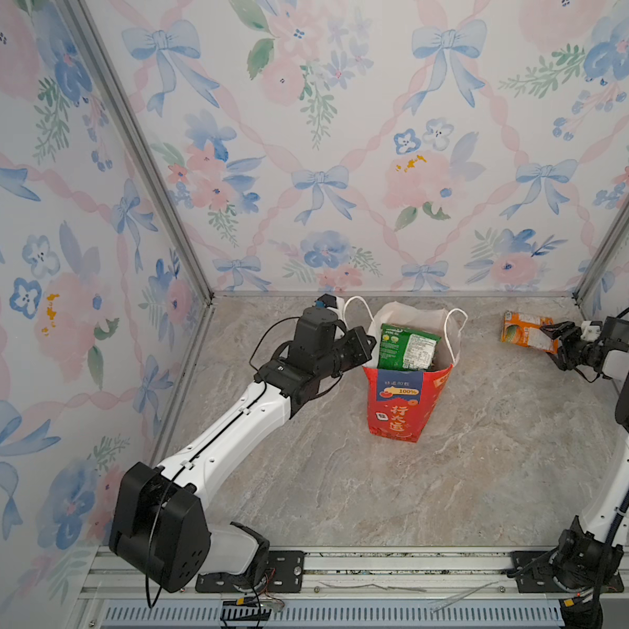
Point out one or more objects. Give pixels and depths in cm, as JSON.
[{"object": "aluminium base rail", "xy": [346, 588], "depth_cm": 74.0}]
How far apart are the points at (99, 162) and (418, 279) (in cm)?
84.4
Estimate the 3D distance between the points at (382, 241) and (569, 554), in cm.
84.8
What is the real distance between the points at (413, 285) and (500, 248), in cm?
28.2
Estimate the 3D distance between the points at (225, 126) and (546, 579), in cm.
115.1
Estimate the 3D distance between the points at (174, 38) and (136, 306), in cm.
55.6
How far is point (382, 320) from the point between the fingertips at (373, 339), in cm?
7.0
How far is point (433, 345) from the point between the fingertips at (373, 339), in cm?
12.2
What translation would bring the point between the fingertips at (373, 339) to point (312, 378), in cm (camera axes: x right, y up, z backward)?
-9.6, -5.7, 20.8
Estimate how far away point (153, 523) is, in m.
0.404
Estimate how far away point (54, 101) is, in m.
0.671
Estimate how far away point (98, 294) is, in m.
0.776
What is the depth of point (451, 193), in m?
1.015
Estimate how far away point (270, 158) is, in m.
0.939
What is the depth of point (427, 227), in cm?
109.0
